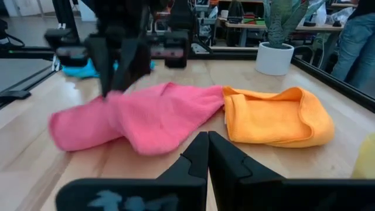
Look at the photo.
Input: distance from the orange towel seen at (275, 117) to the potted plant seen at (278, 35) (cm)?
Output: 32 cm
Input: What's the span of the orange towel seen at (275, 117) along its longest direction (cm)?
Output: 16 cm
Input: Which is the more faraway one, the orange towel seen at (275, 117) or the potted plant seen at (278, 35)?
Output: the potted plant
